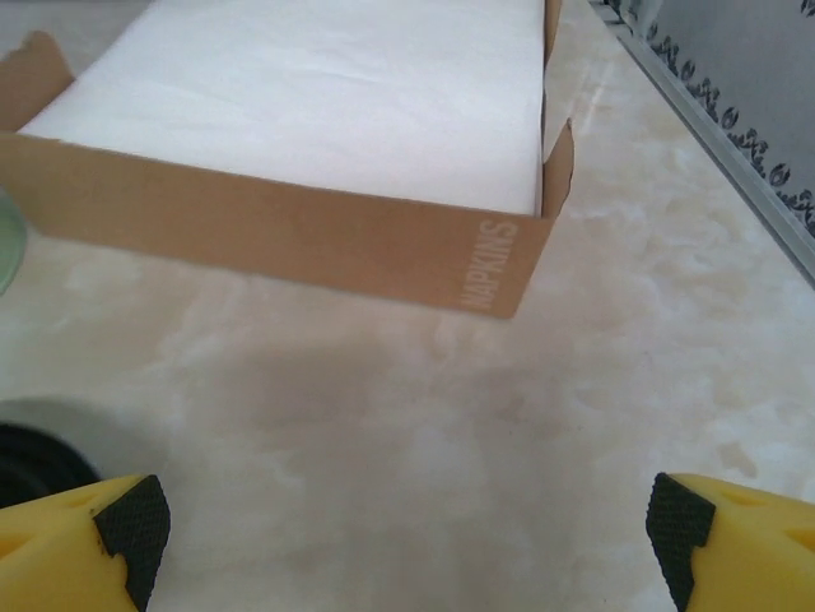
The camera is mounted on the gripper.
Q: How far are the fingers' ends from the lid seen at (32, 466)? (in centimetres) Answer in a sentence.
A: The distance separating the lid seen at (32, 466) from the fingertips is 11.3 cm.
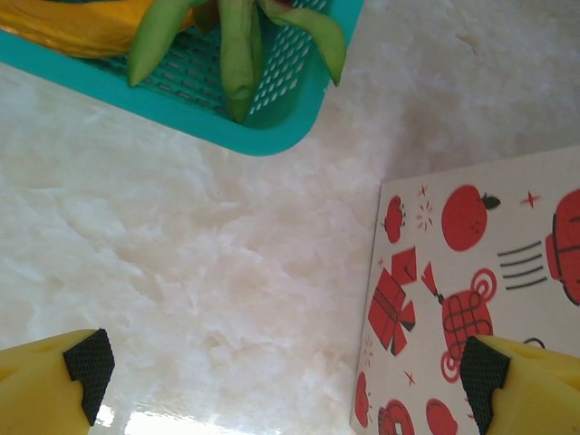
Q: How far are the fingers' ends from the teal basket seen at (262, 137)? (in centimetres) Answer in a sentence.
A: The distance separating the teal basket seen at (262, 137) from the fingertips is 11.8 cm.
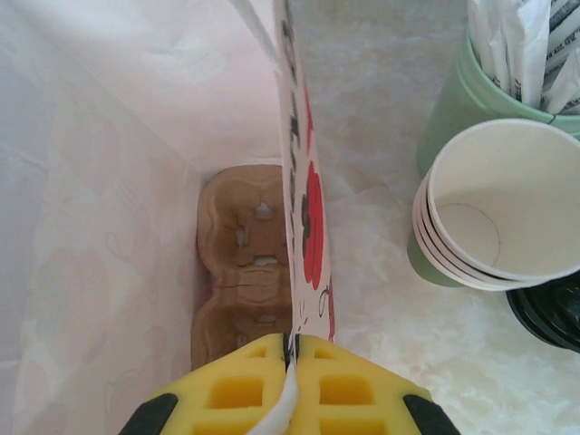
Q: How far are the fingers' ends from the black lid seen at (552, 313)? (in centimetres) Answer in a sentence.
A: The distance separating the black lid seen at (552, 313) from the fingertips is 25.4 cm.
